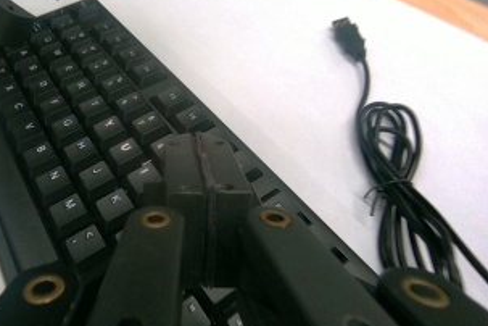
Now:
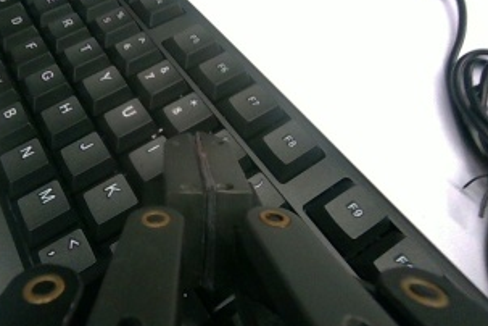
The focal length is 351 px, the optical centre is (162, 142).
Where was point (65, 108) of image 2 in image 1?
[81, 145]
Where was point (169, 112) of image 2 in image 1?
[155, 147]
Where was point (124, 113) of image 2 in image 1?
[123, 148]
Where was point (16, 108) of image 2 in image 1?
[46, 145]
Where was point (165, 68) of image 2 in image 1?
[151, 117]
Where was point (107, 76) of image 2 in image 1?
[110, 122]
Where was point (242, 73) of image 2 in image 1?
[205, 120]
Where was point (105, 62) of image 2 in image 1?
[109, 112]
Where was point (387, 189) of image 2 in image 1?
[312, 200]
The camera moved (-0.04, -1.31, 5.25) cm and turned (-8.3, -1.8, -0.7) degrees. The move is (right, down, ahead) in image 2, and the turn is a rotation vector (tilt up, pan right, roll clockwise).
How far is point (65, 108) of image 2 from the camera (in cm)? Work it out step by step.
Same point in image 1: (81, 145)
Lens distortion: small
Corrected for the turn = (81, 145) rotated by (8.3, 1.8, 0.7) degrees = (92, 93)
Disparity in x = 92 - 65 = 27 px
Pixels from centre = 92 - 162 = -70 px
Depth = (focal length * move right - pixels from centre * move ahead) / disparity = (351 * (-0.04) - (-70) * 5.25) / 27 = (-14.04 - (-367.5)) / 27 = 353.46 / 27 = 13.1 cm
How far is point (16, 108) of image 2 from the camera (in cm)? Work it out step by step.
Same point in image 1: (46, 145)
Lens distortion: small
Corrected for the turn = (46, 145) rotated by (8.3, 1.8, 0.7) degrees = (57, 93)
Disparity in x = 57 - 16 = 41 px
Pixels from centre = 57 - 162 = -105 px
Depth = (focal length * move right - pixels from centre * move ahead) / disparity = (351 * (-0.04) - (-105) * 5.25) / 41 = (-14.04 - (-551.25)) / 41 = 537.21 / 41 = 13.1 cm
